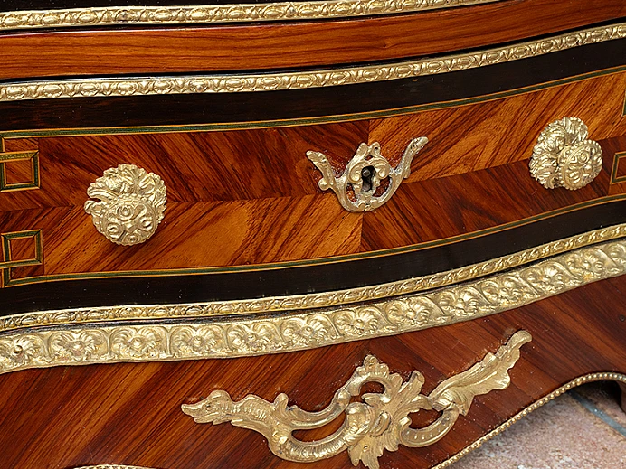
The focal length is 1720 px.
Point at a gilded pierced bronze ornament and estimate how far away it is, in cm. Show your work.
Location: (365, 414)
Endpoints: (188, 414), (507, 382)
Size in pixels = sqrt((507 - 188)**2 + (414 - 382)**2) = 321 px
True size ~ 19.3 cm
Depth = focal length * true size / size in pixels = 1720 * 19.3 / 321 = 103.4 cm
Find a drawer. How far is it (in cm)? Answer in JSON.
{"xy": [289, 171], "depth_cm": 97.3}
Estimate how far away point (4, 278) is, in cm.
97.0
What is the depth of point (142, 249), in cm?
97.9
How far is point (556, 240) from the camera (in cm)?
107.2
